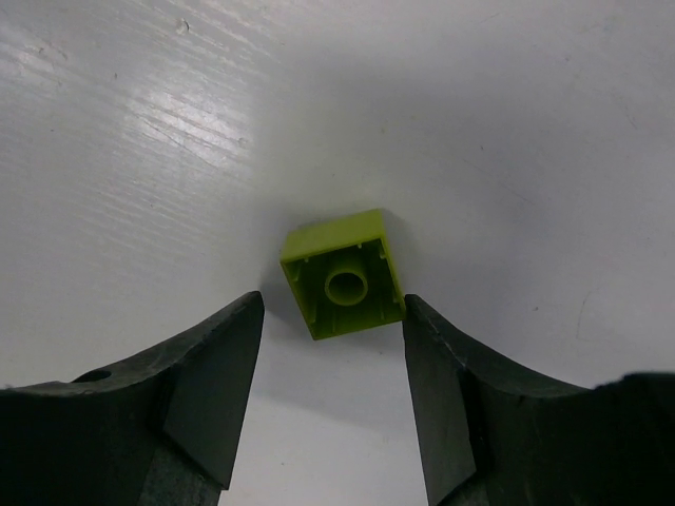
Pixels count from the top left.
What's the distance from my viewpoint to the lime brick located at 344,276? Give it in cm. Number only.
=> 13.5
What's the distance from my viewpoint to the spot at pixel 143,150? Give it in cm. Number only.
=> 12.6
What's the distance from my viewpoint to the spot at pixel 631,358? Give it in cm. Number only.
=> 16.4
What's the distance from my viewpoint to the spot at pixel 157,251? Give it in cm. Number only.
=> 14.2
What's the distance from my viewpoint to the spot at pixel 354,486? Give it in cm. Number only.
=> 20.4
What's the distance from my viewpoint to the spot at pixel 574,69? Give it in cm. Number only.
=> 11.4
